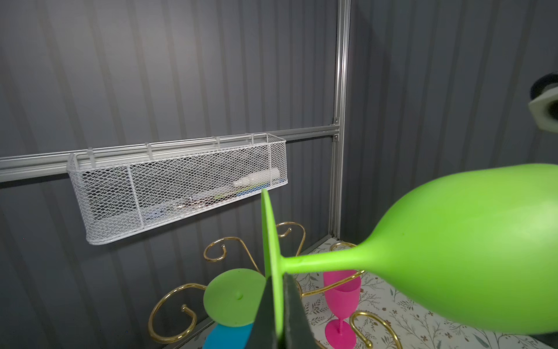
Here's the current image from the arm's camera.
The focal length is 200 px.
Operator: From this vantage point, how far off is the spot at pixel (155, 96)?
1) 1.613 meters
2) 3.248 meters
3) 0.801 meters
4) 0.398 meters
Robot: 4
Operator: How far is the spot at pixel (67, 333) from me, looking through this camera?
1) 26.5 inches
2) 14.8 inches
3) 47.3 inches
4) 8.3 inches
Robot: 2
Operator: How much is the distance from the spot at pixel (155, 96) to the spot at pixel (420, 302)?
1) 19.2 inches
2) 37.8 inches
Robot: 1
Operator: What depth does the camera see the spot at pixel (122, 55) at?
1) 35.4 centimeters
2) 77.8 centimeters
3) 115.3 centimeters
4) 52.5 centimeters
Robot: 1
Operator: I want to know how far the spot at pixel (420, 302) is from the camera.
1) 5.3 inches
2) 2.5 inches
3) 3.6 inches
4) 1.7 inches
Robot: 3
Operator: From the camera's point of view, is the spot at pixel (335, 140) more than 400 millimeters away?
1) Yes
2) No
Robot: 1
